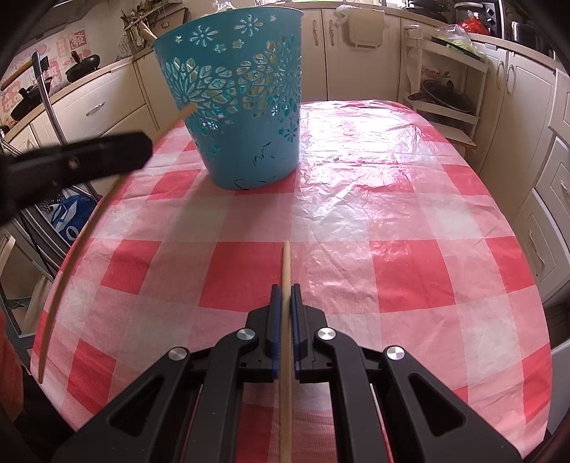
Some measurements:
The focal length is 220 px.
pixel column 117, row 246 distance from viewpoint (millimeters) = 173
less depth (pixel column 381, row 175 vs pixel column 265, row 265) = pixel column 265, row 265
lens-to-pixel column 219, row 173 distance (millimeters) = 194
Euclidean distance pixel column 117, row 246 to pixel column 381, row 175 (millimeters) = 276
which farther pixel column 332, row 309 vs pixel column 364, row 157 = pixel column 364, row 157
